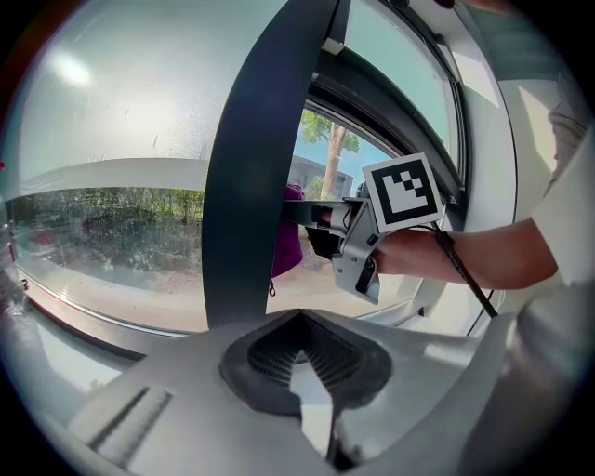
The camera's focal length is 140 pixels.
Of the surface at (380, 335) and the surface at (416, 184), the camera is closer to the surface at (380, 335).
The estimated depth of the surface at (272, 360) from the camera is 69 mm.
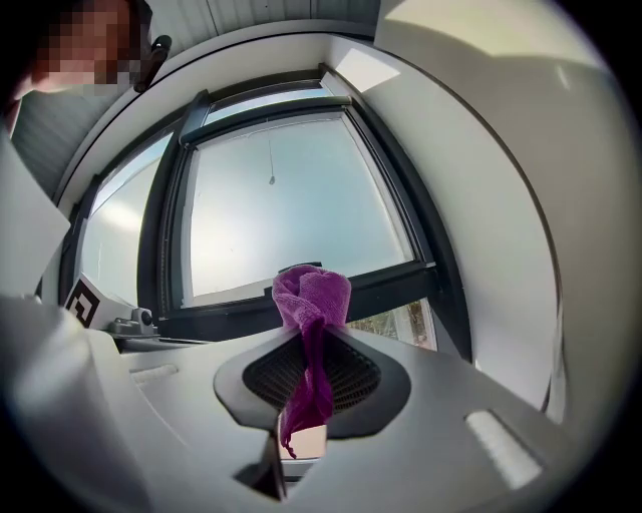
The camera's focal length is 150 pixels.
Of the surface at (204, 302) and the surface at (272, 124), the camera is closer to the surface at (204, 302).
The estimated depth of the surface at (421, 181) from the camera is 394 mm.
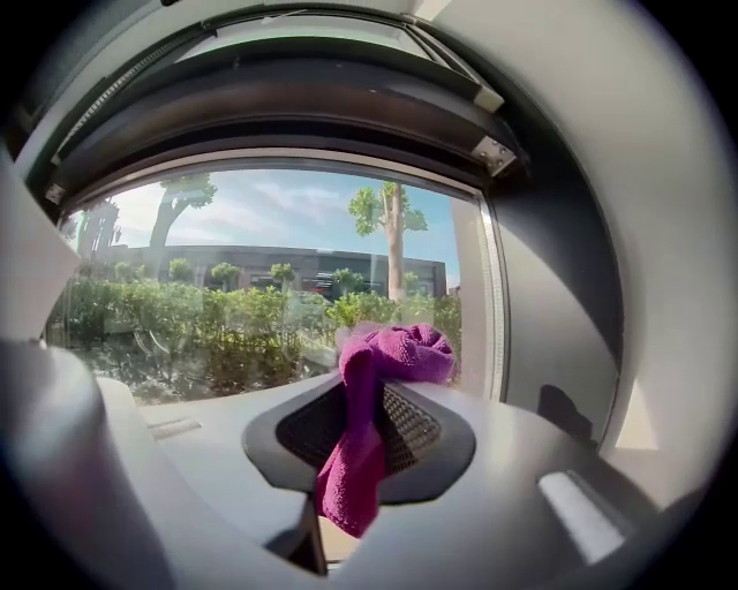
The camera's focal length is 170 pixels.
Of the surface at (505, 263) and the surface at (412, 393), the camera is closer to the surface at (412, 393).
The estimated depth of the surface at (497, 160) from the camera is 154 mm.
